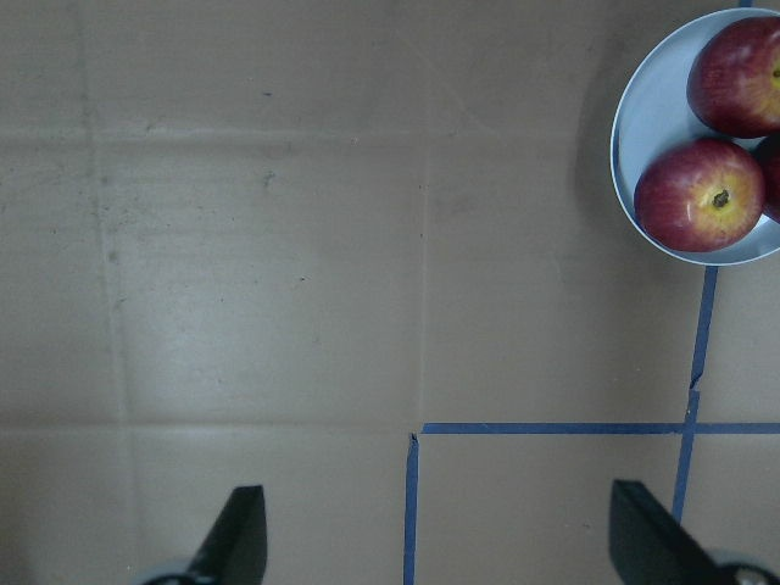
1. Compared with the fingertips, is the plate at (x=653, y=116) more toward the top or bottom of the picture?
The plate at (x=653, y=116) is nearer the top of the picture than the fingertips.
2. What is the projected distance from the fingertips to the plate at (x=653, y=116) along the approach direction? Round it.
I'd say 0.28 m.
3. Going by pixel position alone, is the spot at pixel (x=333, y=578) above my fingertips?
No.
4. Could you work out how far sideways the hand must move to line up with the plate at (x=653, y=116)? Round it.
Maybe 0.18 m to the right.
